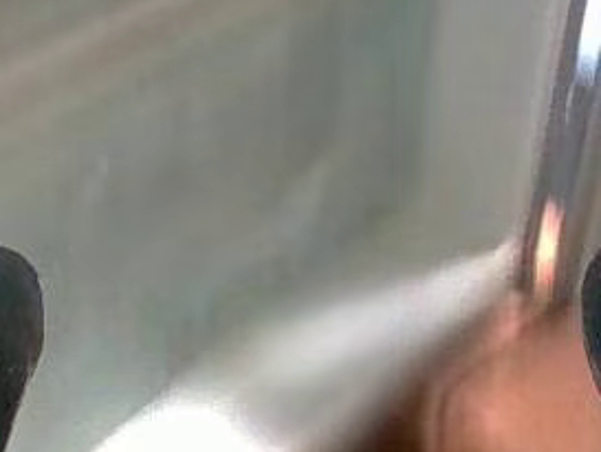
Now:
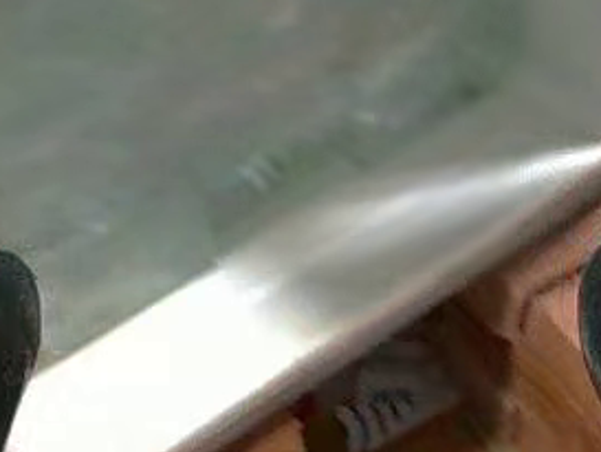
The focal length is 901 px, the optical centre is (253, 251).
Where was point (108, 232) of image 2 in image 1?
[76, 370]
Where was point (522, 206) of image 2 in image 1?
[437, 313]
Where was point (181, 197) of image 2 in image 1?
[140, 330]
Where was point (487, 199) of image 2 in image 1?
[406, 309]
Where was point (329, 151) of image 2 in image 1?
[261, 274]
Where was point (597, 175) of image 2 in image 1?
[494, 280]
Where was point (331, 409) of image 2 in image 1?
out of view
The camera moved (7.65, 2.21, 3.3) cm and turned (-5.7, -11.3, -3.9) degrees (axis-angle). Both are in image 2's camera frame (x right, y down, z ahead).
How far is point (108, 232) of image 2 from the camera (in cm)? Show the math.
Match in image 1: (76, 370)
Lens distortion: small
Corrected for the turn = (76, 370) rotated by (5.7, 11.3, 3.9) degrees = (252, 272)
Shift in x = 252 - 108 = 144 px
Pixels from centre = 252 - 253 = -1 px
Depth = (focal length · move right - pixels from centre · move ahead) / shift = (901 · 7.65 - (-1) · 3.3) / 144 = (6892.65 - (-3.3)) / 144 = 6895.95 / 144 = 47.9 cm
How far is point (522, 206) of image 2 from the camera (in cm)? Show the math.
Match in image 1: (437, 313)
Lens distortion: small
Corrected for the turn = (437, 313) rotated by (5.7, 11.3, 3.9) degrees = (630, 244)
Shift in x = 630 - 522 = 108 px
Pixels from centre = 630 - 253 = 377 px
Depth = (focal length · move right - pixels from centre · move ahead) / shift = (901 · 7.65 - 377 · 3.3) / 108 = (6892.65 - 1244.1) / 108 = 5648.55 / 108 = 52.3 cm
